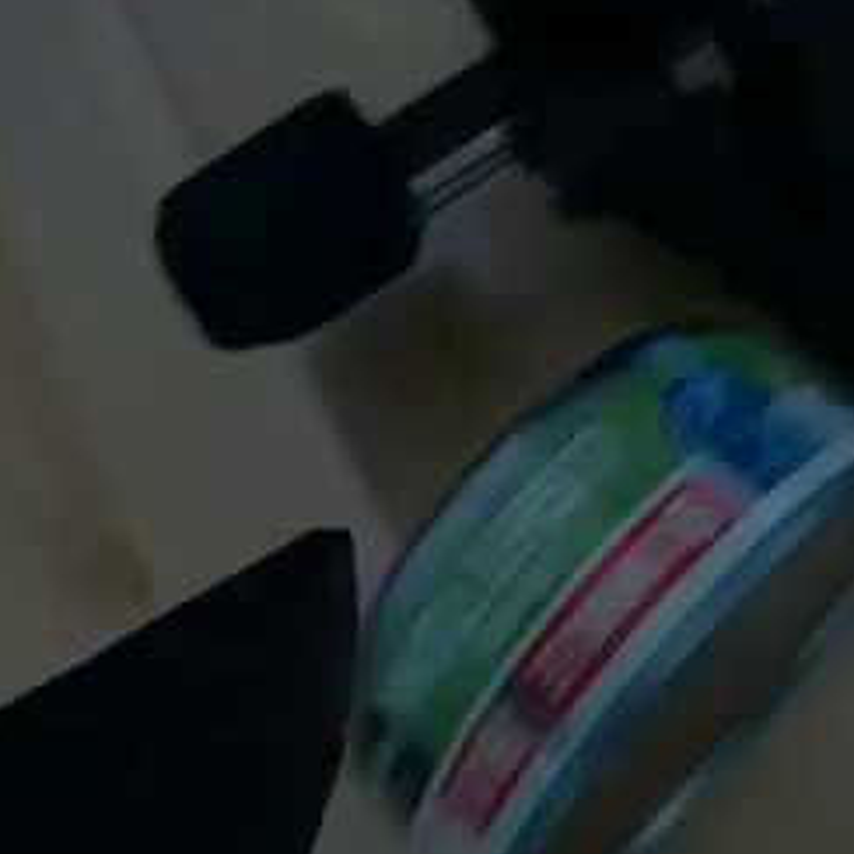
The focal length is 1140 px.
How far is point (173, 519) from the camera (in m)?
0.226
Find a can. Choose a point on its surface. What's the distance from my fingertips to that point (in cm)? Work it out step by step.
Where the fingertips would meet: at (665, 565), depth ≈ 10.9 cm
Can: at (628, 579), depth ≈ 12.8 cm
Forward = object depth - fingertip depth = 12.8 - 10.9 = 1.9 cm
Right of the fingertips ≈ -0.2 cm
Down from the fingertips ≈ 0.5 cm
Straight-line distance = √(forward² + right² + down²) = √(1.9² + (-0.2)² + 0.5²) = 2.0 cm
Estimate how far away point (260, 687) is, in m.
0.076
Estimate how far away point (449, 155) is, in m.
0.185
